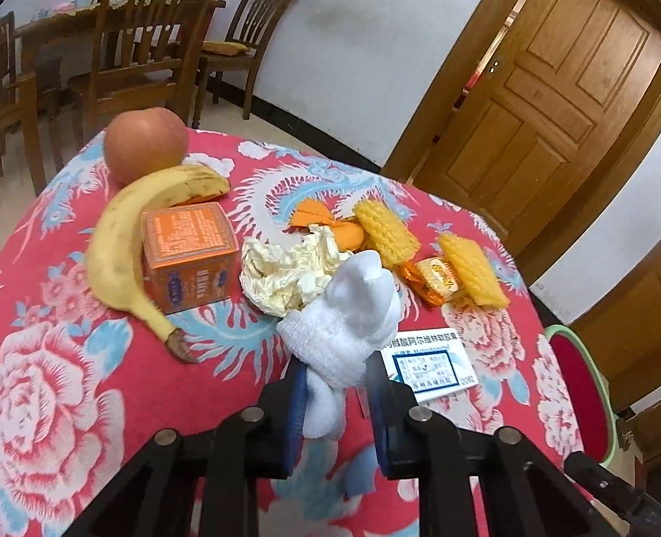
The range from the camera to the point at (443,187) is 5 feet.
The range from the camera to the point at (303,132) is 5 feet.
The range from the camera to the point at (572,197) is 4 feet.
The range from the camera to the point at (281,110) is 5 feet.
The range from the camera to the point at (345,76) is 4 feet.
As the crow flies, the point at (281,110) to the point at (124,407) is 6 feet.
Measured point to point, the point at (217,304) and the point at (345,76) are 5 feet apart.
